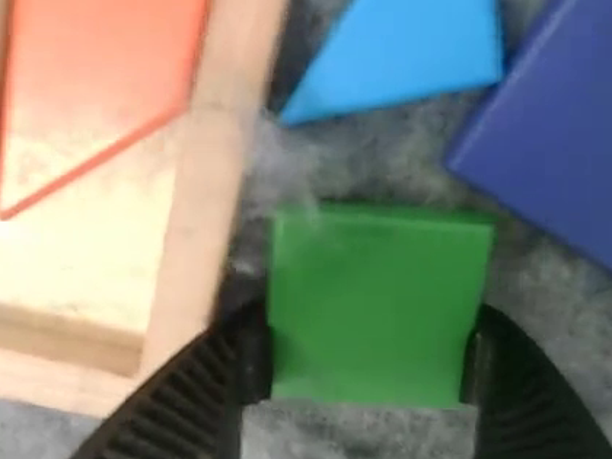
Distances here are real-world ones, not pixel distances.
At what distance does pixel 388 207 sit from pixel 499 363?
30 mm

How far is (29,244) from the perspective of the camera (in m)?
0.115

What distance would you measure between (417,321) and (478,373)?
0.013 m

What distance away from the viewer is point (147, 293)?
0.383 feet

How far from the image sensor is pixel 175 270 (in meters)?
0.107

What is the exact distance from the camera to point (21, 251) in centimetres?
11.6

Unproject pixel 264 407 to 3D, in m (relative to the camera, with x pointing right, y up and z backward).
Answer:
(-0.008, -0.034, -0.127)

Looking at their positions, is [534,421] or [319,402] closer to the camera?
[534,421]

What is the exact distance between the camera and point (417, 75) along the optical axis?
95mm

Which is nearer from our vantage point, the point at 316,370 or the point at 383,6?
the point at 383,6

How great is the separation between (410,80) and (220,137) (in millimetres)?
29

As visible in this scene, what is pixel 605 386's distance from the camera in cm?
12.0

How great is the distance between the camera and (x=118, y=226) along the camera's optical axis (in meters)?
0.112

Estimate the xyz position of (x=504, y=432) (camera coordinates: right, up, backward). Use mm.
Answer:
(28, -28, -91)

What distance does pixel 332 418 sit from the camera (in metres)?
0.127

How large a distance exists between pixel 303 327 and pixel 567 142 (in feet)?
0.170
